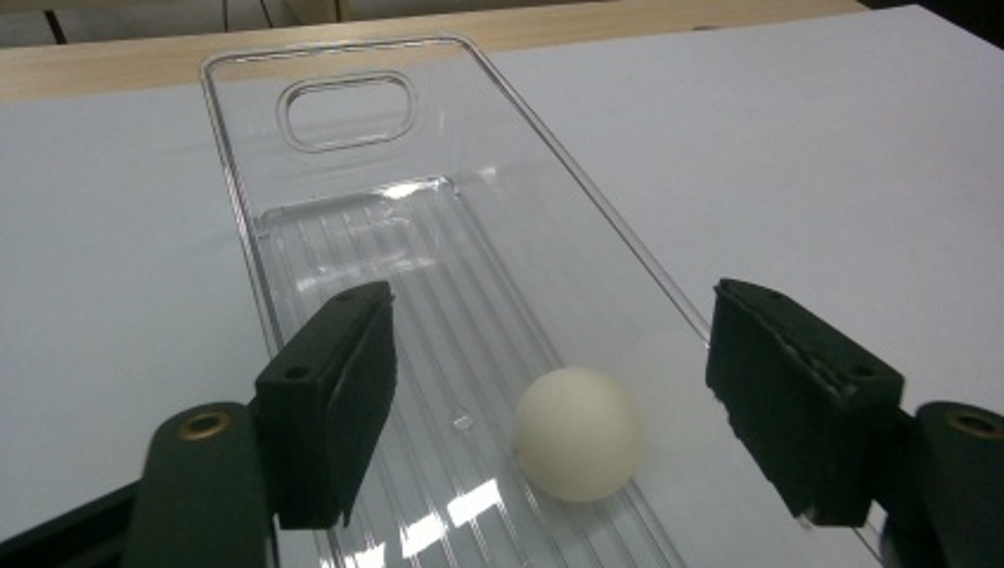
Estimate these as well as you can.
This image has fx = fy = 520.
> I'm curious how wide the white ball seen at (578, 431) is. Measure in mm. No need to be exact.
40 millimetres
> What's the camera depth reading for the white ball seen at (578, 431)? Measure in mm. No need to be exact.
149 millimetres
